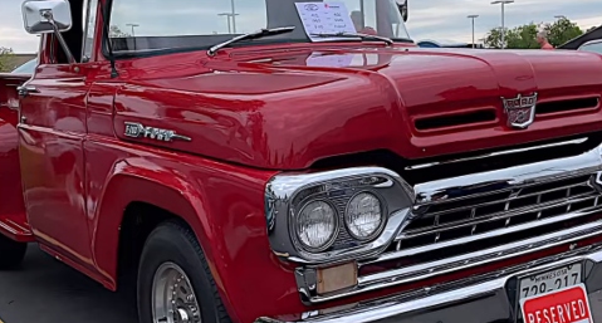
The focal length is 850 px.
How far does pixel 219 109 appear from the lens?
2971 mm

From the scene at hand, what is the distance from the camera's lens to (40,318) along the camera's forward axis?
16.0 feet

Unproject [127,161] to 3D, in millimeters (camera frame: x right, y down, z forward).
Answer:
(-711, 0, 3481)

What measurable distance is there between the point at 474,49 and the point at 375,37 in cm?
83

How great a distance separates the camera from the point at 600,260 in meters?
3.25

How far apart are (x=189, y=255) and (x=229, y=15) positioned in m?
1.47

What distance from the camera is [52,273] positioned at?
5.89 metres

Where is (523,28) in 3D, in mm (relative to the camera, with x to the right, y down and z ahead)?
(17045, -10207, 65479)

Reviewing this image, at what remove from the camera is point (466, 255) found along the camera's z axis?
3.04m

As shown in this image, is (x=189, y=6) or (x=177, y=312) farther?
(x=189, y=6)

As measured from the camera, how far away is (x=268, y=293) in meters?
2.81

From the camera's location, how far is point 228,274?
2862mm

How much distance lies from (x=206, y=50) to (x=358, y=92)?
1.37m

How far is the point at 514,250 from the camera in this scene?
316 cm

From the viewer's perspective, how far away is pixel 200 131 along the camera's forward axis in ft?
10.0

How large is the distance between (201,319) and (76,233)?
1260 mm

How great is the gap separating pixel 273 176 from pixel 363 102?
1.30 ft

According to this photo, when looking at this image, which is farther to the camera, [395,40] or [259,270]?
[395,40]

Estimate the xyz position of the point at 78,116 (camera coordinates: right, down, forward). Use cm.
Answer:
(-106, -22, 405)

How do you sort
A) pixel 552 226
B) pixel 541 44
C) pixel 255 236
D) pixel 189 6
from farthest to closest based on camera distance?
pixel 541 44 → pixel 189 6 → pixel 552 226 → pixel 255 236

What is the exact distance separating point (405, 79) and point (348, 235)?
0.59 meters

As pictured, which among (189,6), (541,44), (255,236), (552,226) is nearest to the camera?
(255,236)

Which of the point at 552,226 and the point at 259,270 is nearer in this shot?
the point at 259,270
